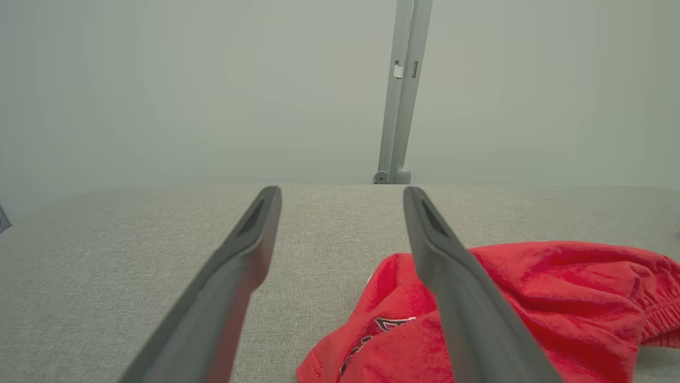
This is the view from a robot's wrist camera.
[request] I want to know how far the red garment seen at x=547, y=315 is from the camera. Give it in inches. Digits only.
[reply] 7.5
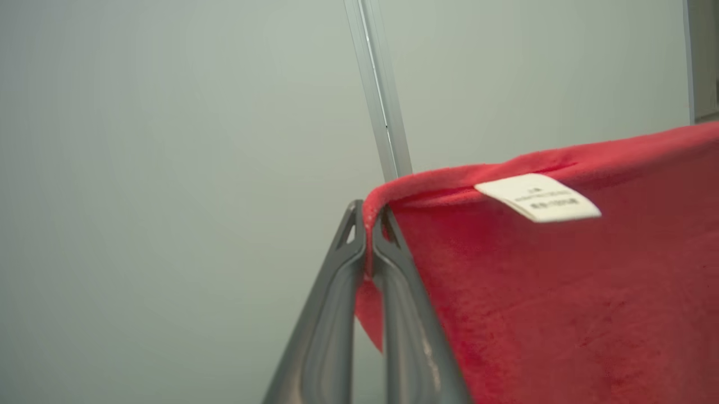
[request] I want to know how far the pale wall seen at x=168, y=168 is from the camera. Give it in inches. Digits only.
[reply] 21.8
